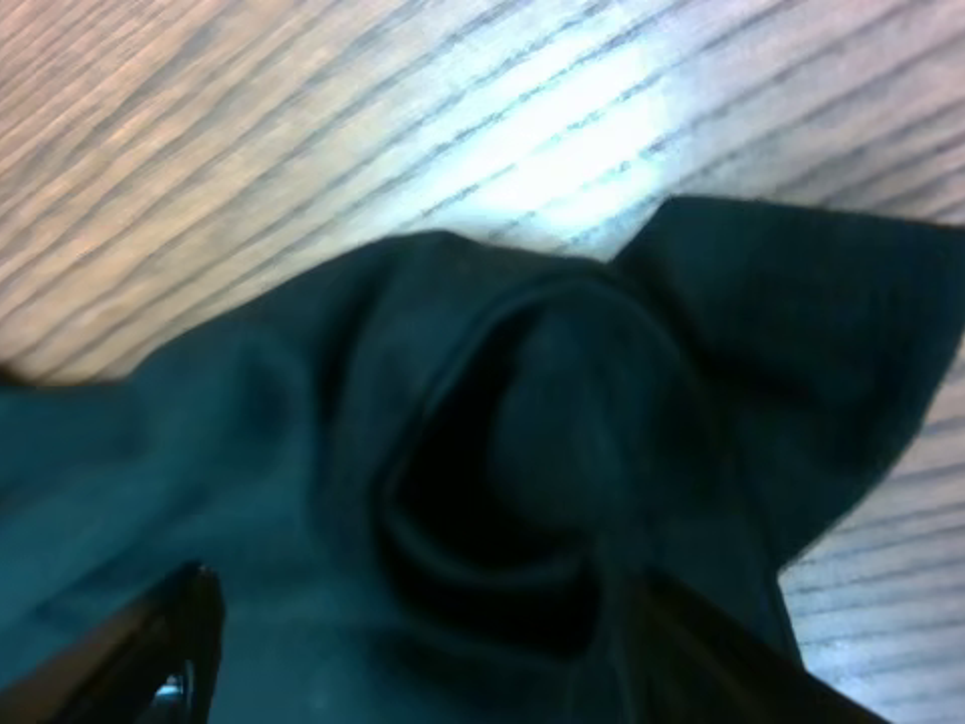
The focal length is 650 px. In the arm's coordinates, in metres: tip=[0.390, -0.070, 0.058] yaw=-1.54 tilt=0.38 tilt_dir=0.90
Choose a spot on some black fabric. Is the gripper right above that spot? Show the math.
Black fabric: at (477, 429)
Going straight down, the gripper lands at: (495, 459)
Gap right in the picture: about -0.005 m
Gap up in the picture: about 0.008 m
Picture right, in the arm's axes = (cos(yaw), sin(yaw)) = (cos(-1.54), sin(-1.54)) = (0.031, -1.000)
Picture up, in the arm's axes = (-sin(yaw), cos(yaw)) = (1.000, 0.031)
Move = gap right * picture right + gap up * picture up = -0.005 * (0.031, -1.000) + 0.008 * (1.000, 0.031) = (0.008, 0.005) m
Goal = tip + move = (0.390, -0.070) + (0.008, 0.005) = (0.398, -0.065) m
Length of the move = sqrt(0.008^2 + 0.005^2) = 0.009 m
Lined up (within 0.02 m)? 0.009 < 0.02, so yes
